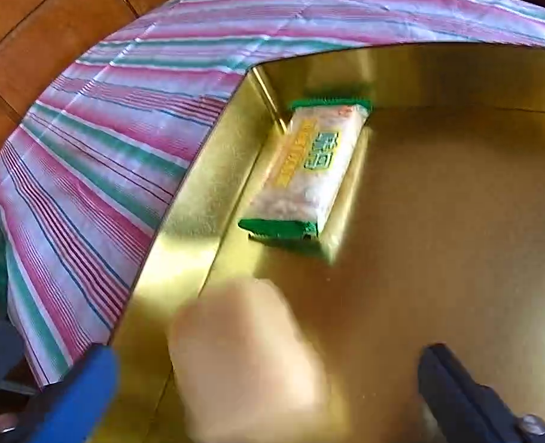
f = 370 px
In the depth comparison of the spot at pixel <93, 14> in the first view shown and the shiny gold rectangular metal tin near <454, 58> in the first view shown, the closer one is the shiny gold rectangular metal tin near <454, 58> in the first view shown.
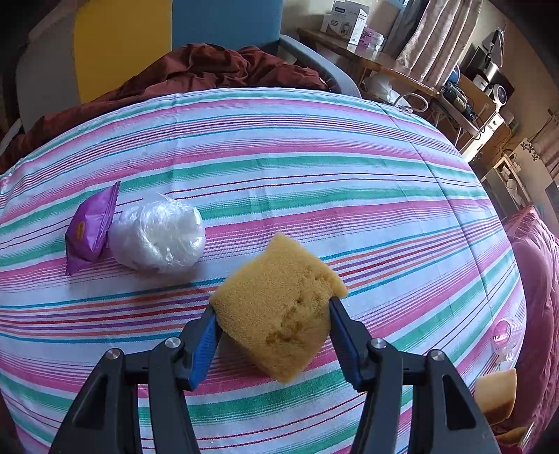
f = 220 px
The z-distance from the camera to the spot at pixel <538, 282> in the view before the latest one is 14.9 cm.
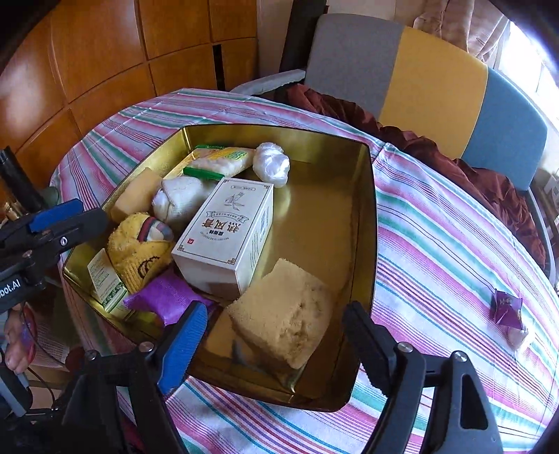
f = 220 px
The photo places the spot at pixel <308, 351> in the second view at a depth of 9.7 cm.
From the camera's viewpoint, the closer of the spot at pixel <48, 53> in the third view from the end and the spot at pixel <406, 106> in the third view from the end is the spot at pixel <406, 106> in the third view from the end.
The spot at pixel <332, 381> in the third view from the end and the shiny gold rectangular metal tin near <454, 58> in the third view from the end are 20.4 cm apart.
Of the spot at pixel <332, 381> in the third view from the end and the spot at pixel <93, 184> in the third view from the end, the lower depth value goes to the spot at pixel <332, 381> in the third view from the end.
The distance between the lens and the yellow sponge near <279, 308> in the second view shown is 10.4 cm.
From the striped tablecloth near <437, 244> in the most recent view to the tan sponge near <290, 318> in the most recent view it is 21.9 cm.
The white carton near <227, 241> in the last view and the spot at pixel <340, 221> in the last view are 13.8 cm apart.
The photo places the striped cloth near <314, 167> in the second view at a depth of 19.6 cm.
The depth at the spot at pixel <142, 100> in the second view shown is 22.4 cm.
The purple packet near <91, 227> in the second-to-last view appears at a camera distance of 10.0 cm.
